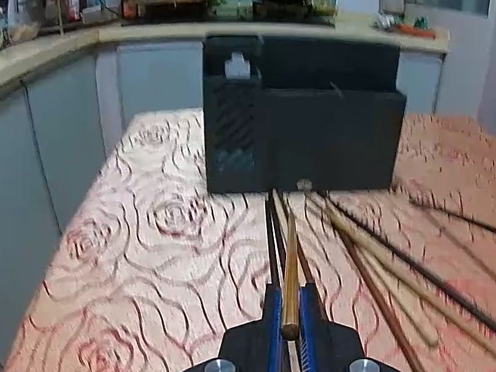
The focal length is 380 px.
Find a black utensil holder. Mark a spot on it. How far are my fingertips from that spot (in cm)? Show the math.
Where the fingertips would meet: pixel (283, 302), depth ~ 13.1 cm
Black utensil holder: pixel (304, 122), depth ~ 36.9 cm
Forward = object depth - fingertip depth = 36.9 - 13.1 = 23.8 cm
Right of the fingertips ~ 2.1 cm
Down from the fingertips ~ -11.5 cm
Straight-line distance = sqrt(forward**2 + right**2 + down**2) = sqrt(23.8**2 + 2.1**2 + (-11.5)**2) = 26.5 cm
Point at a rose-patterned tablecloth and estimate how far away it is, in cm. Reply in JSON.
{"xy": [138, 264], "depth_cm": 29.9}
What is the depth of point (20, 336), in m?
0.214
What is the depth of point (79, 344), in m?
0.220
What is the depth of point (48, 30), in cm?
108.4
